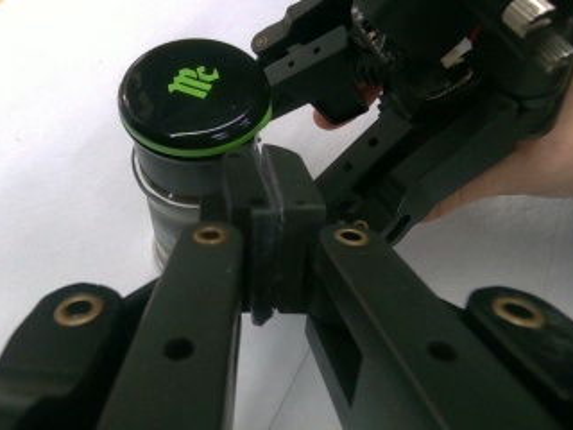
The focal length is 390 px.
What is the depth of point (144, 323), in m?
0.058
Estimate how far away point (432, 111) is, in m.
0.108
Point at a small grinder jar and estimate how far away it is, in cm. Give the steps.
Position in the image: (194, 88)
Endpoints: (118, 99), (219, 170)
Size in pixels = sqrt((219 - 118)^2 + (170 - 99)^2) = 123 px
Real size: about 3.3 cm
Distance from the camera = focal length * real size / size in pixels = 390 * 3.3 / 123 = 10.5 cm
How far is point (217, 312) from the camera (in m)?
0.060
